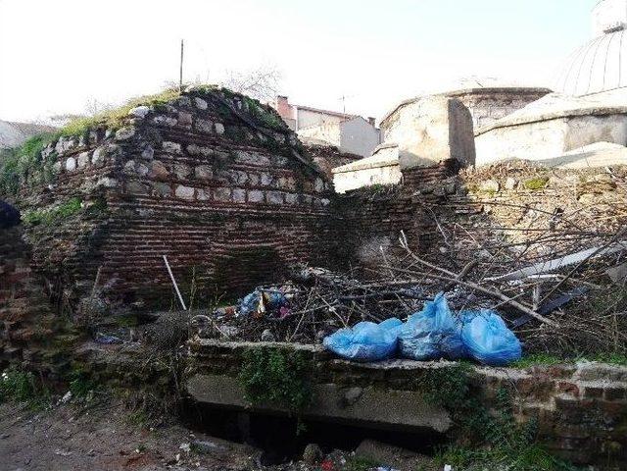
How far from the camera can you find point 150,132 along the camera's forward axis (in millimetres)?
5895

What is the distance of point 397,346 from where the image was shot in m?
3.47

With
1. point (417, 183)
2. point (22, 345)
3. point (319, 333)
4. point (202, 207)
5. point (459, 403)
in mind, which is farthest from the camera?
point (417, 183)

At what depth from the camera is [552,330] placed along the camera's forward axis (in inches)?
139

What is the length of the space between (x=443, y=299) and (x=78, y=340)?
3.53 m

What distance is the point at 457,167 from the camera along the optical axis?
8047 millimetres

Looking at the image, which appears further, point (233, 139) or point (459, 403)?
point (233, 139)

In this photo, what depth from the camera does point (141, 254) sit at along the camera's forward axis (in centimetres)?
567

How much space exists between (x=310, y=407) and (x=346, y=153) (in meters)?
14.3

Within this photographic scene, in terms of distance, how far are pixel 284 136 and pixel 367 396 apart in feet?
16.2

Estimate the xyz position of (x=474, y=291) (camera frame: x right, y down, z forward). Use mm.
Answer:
(1311, 458, 4066)

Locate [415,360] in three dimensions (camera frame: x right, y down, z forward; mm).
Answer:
(683, 833, 3334)

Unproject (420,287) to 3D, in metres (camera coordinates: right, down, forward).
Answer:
(0.94, 0.46, 4.36)

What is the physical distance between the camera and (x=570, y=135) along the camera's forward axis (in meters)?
11.0

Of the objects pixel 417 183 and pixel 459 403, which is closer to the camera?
pixel 459 403

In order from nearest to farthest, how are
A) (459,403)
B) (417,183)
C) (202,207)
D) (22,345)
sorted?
(459,403) < (22,345) < (202,207) < (417,183)

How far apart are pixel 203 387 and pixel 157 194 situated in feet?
9.20

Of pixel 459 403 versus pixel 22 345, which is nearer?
pixel 459 403

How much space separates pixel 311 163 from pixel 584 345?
5129mm

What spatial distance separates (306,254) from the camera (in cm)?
768

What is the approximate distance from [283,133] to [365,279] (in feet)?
10.1

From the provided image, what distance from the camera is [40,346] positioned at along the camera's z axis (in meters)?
4.90

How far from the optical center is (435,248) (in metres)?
6.88
